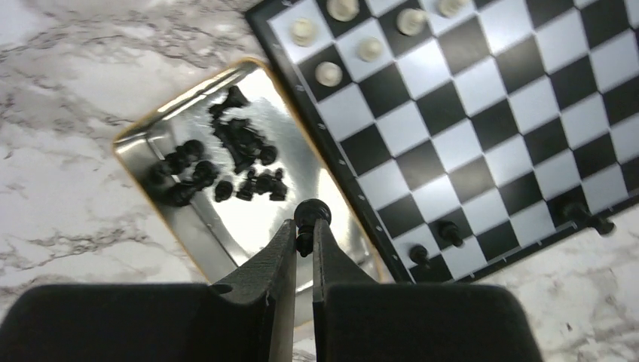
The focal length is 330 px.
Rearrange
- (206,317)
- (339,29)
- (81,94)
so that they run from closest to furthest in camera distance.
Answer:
(206,317) → (339,29) → (81,94)

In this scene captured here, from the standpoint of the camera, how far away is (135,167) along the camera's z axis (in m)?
0.22

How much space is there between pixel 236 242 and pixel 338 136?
12.8cm

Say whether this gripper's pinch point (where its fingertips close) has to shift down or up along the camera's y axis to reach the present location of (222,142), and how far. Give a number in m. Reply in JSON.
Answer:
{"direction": "up", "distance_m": 0.051}

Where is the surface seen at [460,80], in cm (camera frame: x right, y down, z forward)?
(10.0, -7.6, 23.6)

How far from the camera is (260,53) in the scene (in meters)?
0.24

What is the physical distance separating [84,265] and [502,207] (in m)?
0.37

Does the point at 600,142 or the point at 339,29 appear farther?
the point at 600,142

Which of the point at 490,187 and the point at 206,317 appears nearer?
the point at 206,317

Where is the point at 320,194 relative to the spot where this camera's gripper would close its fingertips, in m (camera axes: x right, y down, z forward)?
(0.006, -0.011, 0.125)

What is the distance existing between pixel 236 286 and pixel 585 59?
0.29 m

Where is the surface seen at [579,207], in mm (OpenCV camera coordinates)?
(209, 18, 263)

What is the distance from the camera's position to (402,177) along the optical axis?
0.26 meters

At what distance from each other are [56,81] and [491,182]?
0.34 m

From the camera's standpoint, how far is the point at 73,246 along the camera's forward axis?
285mm

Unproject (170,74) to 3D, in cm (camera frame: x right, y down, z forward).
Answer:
(-11.4, -8.3, 24.4)

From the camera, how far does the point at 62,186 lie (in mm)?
268

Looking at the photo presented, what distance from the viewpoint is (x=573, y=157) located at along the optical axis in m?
0.26

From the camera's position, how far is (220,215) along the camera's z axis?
276mm

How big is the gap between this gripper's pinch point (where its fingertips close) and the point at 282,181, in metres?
0.12

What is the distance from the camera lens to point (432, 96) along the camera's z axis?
0.24m

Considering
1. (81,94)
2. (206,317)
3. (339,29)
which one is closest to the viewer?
(206,317)

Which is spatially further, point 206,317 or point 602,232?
point 602,232

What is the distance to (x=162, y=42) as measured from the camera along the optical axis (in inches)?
9.34

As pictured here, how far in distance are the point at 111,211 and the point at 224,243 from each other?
100 mm

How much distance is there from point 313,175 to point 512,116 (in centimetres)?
15.9

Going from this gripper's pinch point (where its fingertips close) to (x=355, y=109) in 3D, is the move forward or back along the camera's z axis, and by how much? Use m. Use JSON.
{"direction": "forward", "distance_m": 0.091}
